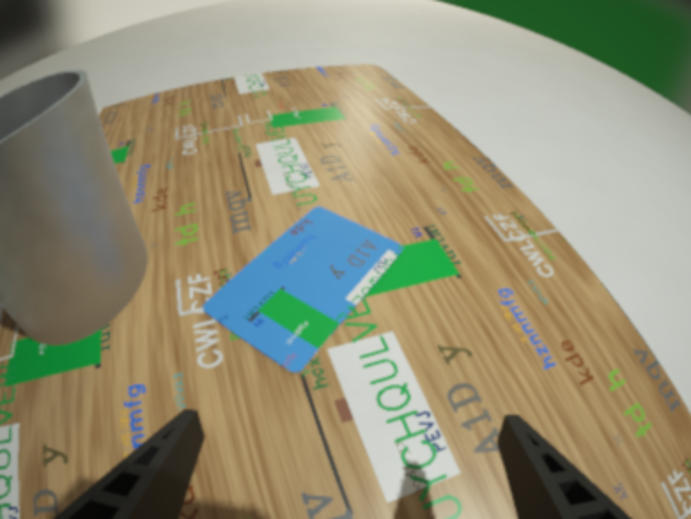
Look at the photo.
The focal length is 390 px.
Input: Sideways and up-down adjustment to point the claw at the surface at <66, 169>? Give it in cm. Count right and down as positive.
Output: (-9.8, -6.4)
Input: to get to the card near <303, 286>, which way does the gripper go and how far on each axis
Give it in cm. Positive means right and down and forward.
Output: (-2.2, 0.0, 9.0)
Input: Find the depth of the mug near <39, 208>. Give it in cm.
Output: 9.8
